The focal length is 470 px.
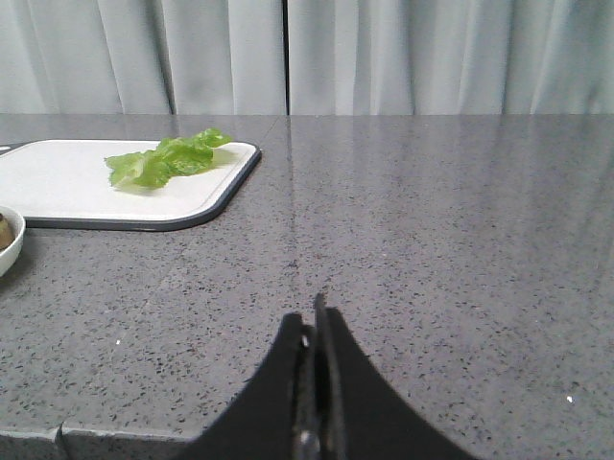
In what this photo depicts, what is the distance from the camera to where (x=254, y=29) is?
72.7cm

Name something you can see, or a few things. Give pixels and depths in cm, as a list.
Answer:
- lettuce (164,158): 50.2 cm

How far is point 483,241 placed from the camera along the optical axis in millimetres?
356

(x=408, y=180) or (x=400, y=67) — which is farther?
(x=400, y=67)

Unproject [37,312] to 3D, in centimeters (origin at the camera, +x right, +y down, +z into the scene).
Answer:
(-16.0, 5.7, 28.7)

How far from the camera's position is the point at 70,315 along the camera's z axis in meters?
0.284

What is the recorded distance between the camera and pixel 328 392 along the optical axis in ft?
0.266

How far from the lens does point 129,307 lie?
0.290 meters

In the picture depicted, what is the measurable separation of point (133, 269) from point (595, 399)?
11.02 inches

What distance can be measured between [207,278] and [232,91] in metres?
0.528

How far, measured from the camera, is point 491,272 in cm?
31.7

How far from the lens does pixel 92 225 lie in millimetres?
390

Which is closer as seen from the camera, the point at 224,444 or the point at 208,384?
the point at 224,444

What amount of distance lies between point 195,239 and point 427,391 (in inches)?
8.56

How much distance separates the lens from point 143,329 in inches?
10.63

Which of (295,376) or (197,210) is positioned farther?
(197,210)

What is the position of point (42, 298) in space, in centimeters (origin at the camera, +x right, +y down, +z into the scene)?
(-16.5, 5.0, 30.1)

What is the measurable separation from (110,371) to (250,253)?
5.27 inches
